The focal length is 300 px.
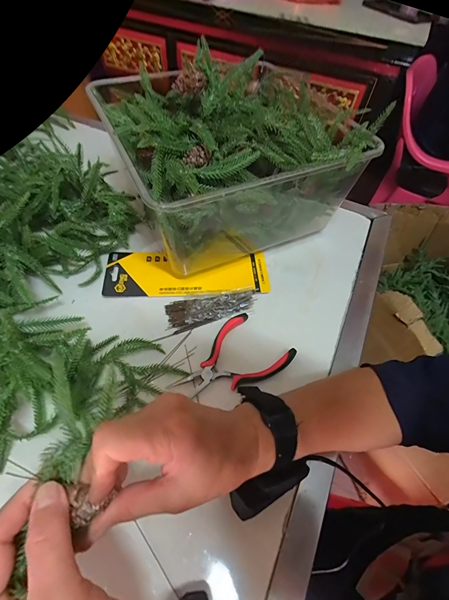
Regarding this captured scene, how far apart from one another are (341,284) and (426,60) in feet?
4.21

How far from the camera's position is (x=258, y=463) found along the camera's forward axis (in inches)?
8.83

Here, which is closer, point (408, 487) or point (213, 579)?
point (213, 579)

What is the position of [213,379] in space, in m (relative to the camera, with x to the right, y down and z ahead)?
(-0.012, 0.088, 0.330)

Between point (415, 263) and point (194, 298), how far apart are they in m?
1.10

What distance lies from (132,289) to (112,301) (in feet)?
0.10

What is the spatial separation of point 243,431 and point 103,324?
0.761 ft

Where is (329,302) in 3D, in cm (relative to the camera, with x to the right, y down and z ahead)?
(14.3, 0.3, 41.0)

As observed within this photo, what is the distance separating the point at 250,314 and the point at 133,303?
0.15m

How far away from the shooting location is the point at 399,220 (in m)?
1.06

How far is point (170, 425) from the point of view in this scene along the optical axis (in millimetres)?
183

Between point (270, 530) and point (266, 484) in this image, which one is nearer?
point (266, 484)

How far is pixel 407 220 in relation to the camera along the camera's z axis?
41.12 inches

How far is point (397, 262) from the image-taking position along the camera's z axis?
3.977 feet

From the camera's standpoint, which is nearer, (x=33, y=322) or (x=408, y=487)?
(x=33, y=322)

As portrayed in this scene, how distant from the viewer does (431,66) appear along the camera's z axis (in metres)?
1.14

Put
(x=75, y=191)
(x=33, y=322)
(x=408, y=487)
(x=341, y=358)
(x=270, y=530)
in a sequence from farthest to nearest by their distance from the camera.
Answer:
(x=408, y=487) > (x=75, y=191) > (x=341, y=358) > (x=33, y=322) > (x=270, y=530)

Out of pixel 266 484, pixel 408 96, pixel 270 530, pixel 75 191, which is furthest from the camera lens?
pixel 408 96

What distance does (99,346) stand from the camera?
1.124 ft

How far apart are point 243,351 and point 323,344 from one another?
99 mm

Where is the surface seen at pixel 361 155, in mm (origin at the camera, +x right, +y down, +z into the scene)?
(157, -165, 343)

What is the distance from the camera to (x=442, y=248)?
106.3cm

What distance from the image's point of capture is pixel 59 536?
160 millimetres
